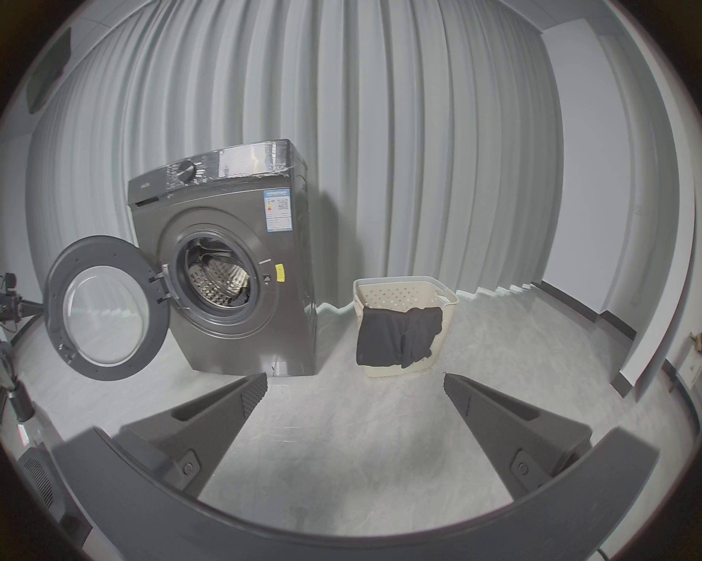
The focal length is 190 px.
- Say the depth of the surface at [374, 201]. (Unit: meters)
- around 1.014 m
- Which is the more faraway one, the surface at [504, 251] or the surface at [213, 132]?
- the surface at [504, 251]
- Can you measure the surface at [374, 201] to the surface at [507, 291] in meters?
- around 1.483 m
